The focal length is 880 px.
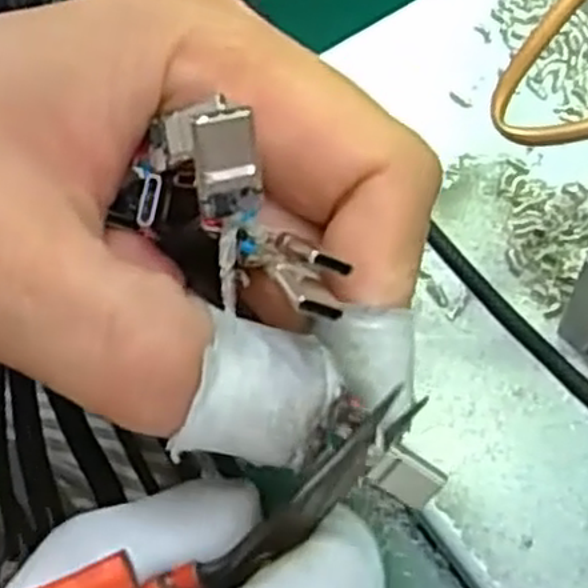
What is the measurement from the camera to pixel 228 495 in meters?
0.14

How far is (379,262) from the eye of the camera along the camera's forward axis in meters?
0.14

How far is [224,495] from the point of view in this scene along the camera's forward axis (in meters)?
0.14

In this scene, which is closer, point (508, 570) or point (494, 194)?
point (508, 570)

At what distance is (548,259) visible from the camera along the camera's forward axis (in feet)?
0.76

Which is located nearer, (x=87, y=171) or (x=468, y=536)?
(x=87, y=171)

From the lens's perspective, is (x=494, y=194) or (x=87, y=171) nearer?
(x=87, y=171)

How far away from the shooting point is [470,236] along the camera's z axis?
239mm

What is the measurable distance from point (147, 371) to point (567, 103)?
0.19m

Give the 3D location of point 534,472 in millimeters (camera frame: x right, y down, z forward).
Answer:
(57, 43, 208)

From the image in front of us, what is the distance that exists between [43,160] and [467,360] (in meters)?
0.13

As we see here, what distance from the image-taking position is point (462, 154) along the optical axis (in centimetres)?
25.3

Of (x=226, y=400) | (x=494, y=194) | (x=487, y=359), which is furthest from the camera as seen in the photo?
(x=494, y=194)

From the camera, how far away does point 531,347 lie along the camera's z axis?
222 millimetres

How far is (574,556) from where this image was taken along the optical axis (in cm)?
19.8

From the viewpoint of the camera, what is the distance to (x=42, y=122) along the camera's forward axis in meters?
0.13

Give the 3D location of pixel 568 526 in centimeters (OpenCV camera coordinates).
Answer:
(6.3, 5.4, 20.2)

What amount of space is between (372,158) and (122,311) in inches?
1.78

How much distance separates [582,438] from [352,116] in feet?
0.38

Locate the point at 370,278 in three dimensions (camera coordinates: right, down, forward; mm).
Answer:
(12, -2, 136)

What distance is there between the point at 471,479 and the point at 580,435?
2.9 centimetres

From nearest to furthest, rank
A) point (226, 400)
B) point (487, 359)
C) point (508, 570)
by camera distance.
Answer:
1. point (226, 400)
2. point (508, 570)
3. point (487, 359)
